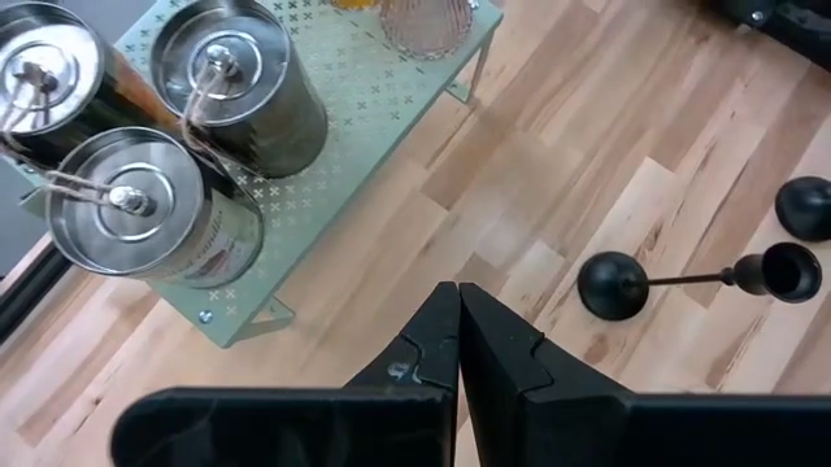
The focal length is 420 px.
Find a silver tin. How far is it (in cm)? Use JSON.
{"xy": [177, 232], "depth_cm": 20.2}
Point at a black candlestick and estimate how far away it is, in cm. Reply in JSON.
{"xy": [781, 273], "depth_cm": 22.3}
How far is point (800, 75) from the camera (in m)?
0.46
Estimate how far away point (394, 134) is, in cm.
30.5
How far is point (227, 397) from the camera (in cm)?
3.6
